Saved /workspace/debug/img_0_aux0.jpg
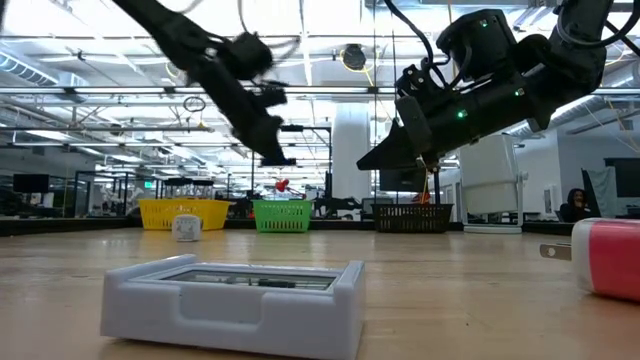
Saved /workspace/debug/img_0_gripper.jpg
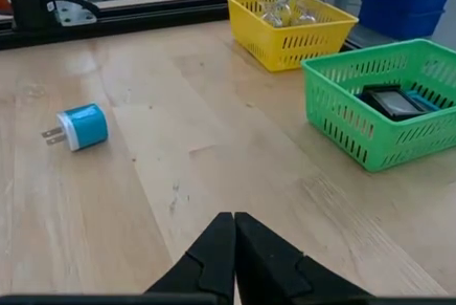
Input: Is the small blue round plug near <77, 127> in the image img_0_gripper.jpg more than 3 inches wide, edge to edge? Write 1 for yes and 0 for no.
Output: 0
